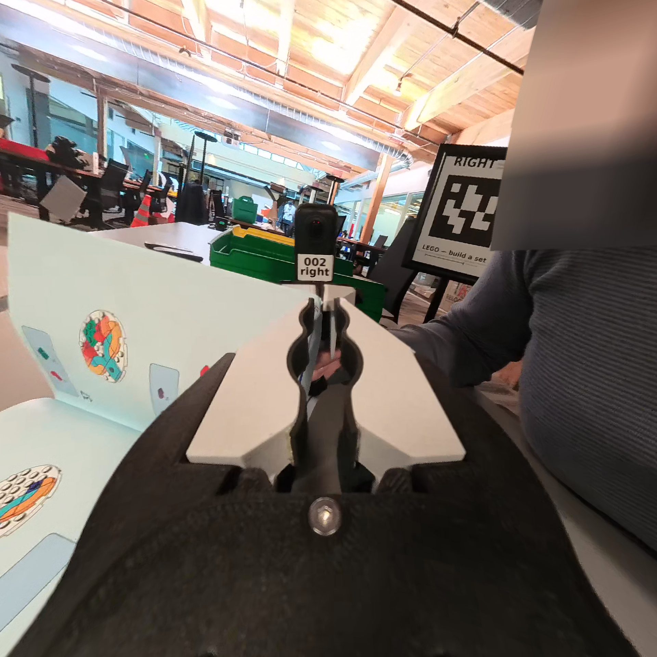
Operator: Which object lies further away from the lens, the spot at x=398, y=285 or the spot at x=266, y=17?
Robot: the spot at x=266, y=17
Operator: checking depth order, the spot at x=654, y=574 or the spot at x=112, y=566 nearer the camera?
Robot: the spot at x=112, y=566
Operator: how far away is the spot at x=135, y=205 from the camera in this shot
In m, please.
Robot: 4.590 m
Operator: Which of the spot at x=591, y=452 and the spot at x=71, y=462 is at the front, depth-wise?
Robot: the spot at x=71, y=462
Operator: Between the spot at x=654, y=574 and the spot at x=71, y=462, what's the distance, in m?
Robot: 0.381 m
